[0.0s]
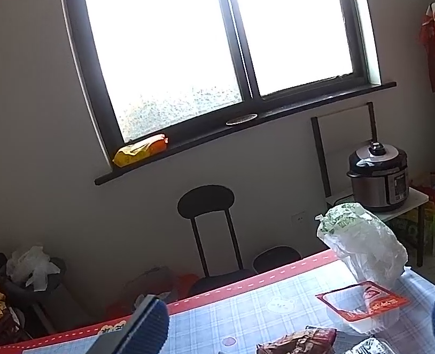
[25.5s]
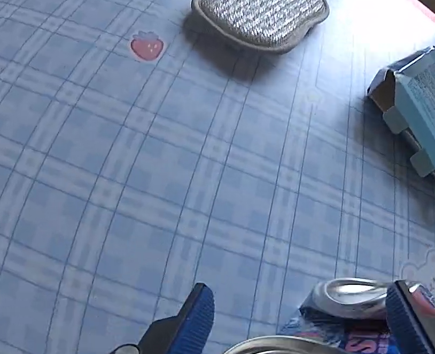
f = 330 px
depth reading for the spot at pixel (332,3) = 0.33 m
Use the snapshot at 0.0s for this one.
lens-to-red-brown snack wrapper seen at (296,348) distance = 0.41 m
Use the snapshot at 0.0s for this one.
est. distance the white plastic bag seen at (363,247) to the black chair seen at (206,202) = 0.84 m
